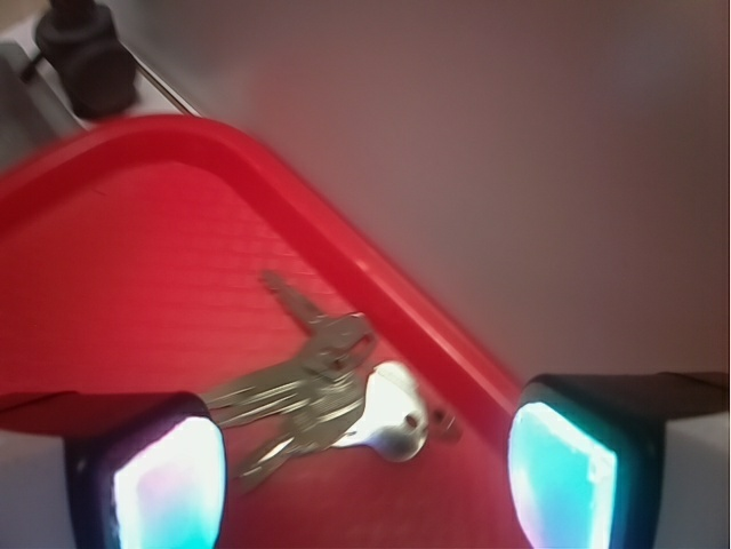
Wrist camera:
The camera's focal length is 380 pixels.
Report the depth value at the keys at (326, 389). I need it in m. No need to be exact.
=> It's about 0.14 m away.
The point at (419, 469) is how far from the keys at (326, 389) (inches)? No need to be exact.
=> Roughly 2 in.
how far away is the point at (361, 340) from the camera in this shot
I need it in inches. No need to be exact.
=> Maybe 6 in.
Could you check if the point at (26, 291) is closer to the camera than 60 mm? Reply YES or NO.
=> NO
